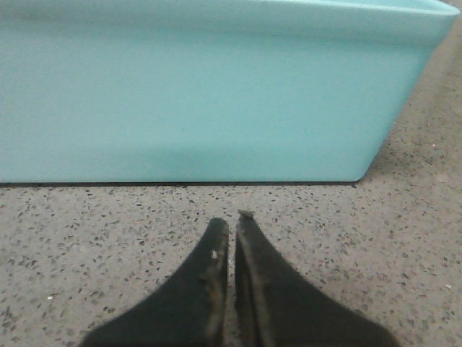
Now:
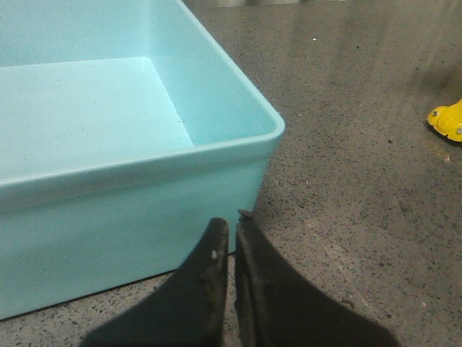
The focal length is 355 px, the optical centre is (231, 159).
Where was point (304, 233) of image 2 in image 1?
[434, 184]
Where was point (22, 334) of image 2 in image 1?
[145, 197]
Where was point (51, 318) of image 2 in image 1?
[172, 192]
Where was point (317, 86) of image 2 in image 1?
[439, 75]
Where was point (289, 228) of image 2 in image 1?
[416, 177]
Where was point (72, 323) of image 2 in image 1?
[192, 200]
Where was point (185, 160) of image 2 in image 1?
[355, 17]
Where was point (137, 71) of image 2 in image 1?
hidden
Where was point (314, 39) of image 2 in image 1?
hidden
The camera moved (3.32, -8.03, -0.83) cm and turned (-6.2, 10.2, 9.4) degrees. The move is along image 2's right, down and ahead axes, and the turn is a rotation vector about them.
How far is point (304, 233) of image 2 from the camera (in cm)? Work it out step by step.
Match in image 1: (434, 184)
Lens distortion: small
Corrected for the turn = (434, 184) rotated by (6.2, -10.2, -9.4) degrees = (356, 119)
Disparity in y = 119 - 233 = -114 px
Pixels from centre = 119 - 159 = -40 px
Depth = (focal length × move down - pixels from centre × move ahead) / disparity = (355 × (-8.03) - (-40) × (-0.83)) / (-114) = (-2850.65 - 33.2) / (-114) = -2883.85 / (-114) = 25.3 cm
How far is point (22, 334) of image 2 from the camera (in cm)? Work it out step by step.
Match in image 1: (145, 197)
Lens distortion: small
Corrected for the turn = (145, 197) rotated by (6.2, -10.2, -9.4) degrees = (80, 179)
Disparity in y = 179 - 334 = -155 px
Pixels from centre = 179 - 159 = 20 px
Depth = (focal length × move down - pixels from centre × move ahead) / disparity = (355 × (-8.03) - 20 × (-0.83)) / (-155) = (-2850.65 - (-16.6)) / (-155) = -2834.05 / (-155) = 18.3 cm
